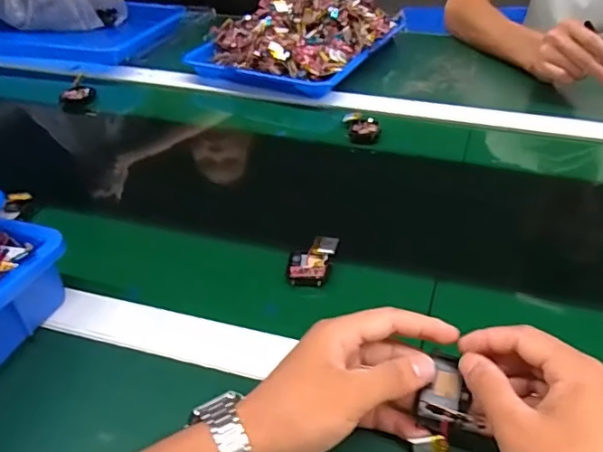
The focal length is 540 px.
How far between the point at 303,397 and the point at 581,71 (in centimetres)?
59.2

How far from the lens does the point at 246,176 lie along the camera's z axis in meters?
1.410

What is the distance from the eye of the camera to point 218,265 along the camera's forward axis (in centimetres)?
73.0

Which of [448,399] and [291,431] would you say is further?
[448,399]

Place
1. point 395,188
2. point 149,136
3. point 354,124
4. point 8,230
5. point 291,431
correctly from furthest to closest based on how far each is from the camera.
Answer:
point 395,188
point 149,136
point 354,124
point 8,230
point 291,431

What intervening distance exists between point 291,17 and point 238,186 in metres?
0.651

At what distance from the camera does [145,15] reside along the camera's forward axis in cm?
100.1

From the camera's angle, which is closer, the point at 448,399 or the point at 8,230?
the point at 448,399

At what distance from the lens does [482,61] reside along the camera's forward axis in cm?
80.4

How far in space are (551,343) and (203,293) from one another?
50.7cm

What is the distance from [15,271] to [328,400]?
0.251 meters

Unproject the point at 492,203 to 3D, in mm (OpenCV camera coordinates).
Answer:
(462, -54, 1273)

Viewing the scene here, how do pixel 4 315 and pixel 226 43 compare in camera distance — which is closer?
pixel 4 315

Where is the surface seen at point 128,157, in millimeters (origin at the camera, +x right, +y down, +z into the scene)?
(-335, -133, 1102)

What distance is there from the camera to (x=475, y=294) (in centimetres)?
99.5

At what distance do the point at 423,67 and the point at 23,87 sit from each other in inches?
28.54

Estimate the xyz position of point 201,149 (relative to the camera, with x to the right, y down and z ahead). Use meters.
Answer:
(-0.251, -0.194, 1.413)

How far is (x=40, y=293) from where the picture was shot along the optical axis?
0.427 meters

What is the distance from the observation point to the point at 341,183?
1384 mm

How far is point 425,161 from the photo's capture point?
1342 millimetres

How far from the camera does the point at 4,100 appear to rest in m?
1.098

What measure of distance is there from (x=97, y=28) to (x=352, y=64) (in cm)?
45.7

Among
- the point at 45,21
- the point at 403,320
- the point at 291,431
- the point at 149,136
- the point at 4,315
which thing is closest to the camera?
the point at 291,431
